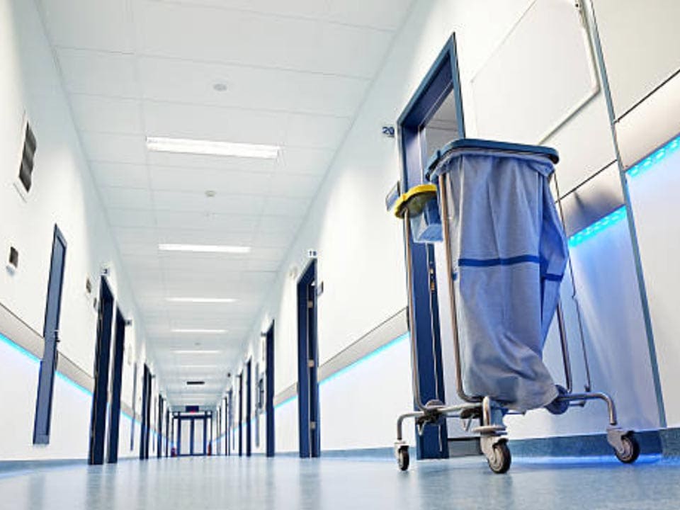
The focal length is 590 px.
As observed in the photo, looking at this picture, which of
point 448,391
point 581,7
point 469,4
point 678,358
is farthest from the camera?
point 448,391

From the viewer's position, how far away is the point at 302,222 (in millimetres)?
8432

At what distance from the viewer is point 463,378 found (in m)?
2.11

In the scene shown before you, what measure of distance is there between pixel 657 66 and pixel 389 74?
10.2 ft

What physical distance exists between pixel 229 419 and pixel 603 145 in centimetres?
2313

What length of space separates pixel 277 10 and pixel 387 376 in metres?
2.87

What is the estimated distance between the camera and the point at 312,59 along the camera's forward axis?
4.86 metres

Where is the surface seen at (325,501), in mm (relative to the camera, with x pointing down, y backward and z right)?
(557, -1347, -32)

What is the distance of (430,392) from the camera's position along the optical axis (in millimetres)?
3973

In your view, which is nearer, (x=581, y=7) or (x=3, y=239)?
(x=581, y=7)

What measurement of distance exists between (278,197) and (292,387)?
301 cm

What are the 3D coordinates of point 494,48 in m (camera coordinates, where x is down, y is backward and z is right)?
(-1.09, -3.08, 0.82)

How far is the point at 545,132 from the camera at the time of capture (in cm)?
262

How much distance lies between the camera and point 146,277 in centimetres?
1082

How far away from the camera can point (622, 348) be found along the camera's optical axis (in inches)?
82.8

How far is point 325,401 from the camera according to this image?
6.93 m

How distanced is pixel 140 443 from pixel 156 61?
39.7 feet

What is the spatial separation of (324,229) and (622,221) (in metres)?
5.13

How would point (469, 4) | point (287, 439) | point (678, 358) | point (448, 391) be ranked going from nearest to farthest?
point (678, 358)
point (469, 4)
point (448, 391)
point (287, 439)

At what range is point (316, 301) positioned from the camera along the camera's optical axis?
24.9 ft

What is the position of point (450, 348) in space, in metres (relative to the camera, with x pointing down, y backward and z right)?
(0.65, -4.09, 0.77)

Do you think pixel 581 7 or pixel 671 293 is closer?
pixel 671 293

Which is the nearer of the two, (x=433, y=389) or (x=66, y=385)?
(x=433, y=389)
